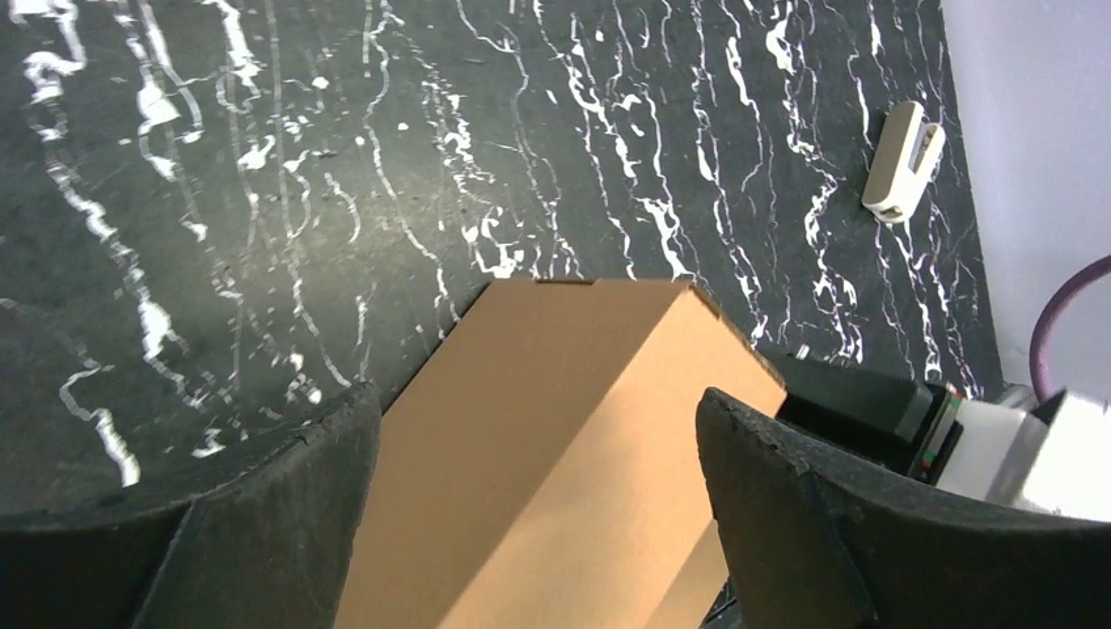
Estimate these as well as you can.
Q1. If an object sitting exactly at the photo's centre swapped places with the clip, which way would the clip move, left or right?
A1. Left.

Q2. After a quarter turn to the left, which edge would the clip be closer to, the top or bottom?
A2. Top.

